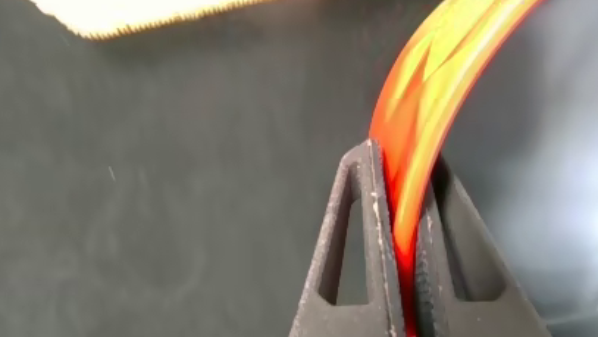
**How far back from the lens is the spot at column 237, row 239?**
25.6 centimeters

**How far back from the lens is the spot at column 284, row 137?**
25.7 centimeters

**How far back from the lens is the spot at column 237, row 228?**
25.6 centimeters

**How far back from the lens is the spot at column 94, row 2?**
24.3 centimeters

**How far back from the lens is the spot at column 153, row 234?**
25.8 centimeters

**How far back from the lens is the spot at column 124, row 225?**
25.9 centimeters

